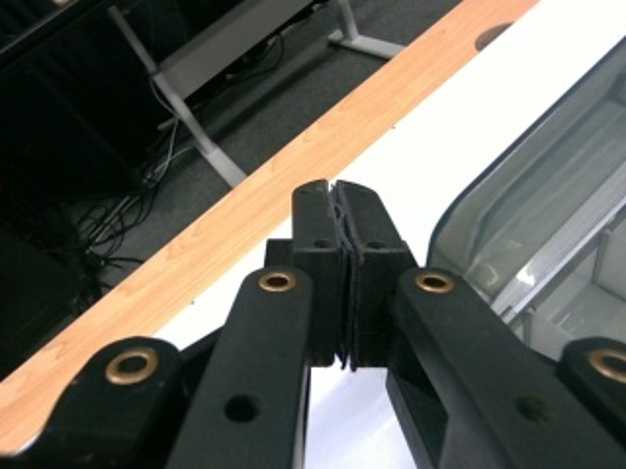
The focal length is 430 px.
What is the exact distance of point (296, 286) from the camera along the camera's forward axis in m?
0.08

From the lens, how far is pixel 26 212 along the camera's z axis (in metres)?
1.55

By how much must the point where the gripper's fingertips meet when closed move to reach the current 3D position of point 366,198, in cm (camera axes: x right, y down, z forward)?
(1.2, -0.5, 0.1)

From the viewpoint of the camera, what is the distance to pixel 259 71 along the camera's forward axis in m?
1.98

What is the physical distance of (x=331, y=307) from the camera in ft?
0.28

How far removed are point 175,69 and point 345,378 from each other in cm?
147.1

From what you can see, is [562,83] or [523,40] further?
[523,40]

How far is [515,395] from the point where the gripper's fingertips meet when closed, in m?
0.06

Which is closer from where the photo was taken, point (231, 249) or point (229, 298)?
point (229, 298)

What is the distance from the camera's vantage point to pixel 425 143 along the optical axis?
1.020 feet

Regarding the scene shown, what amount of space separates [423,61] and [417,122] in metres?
0.12

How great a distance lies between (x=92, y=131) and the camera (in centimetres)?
127.1

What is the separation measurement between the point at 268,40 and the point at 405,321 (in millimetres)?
2198

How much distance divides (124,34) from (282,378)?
147.7 cm

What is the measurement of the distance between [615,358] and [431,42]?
0.43 m

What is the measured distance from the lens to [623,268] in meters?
0.18

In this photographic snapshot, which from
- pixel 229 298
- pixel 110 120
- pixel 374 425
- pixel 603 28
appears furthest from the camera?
pixel 110 120

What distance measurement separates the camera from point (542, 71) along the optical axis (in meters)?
0.31

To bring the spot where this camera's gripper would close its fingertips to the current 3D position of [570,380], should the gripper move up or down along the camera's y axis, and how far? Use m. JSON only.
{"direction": "down", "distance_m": 0.025}

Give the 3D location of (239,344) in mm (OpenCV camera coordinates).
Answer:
(-11, 16, 62)

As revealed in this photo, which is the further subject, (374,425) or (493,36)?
(493,36)

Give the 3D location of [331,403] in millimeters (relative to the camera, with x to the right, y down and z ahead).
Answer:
(10, 88, 220)

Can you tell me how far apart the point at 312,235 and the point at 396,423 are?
14.9 centimetres

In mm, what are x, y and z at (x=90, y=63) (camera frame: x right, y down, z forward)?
(-832, -641, 1562)

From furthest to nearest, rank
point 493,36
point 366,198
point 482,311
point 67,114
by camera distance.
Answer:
point 67,114, point 493,36, point 366,198, point 482,311

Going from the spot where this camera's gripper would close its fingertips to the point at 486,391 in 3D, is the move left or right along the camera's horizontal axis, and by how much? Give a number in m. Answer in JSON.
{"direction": "right", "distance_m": 0.020}

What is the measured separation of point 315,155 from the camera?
0.38 meters
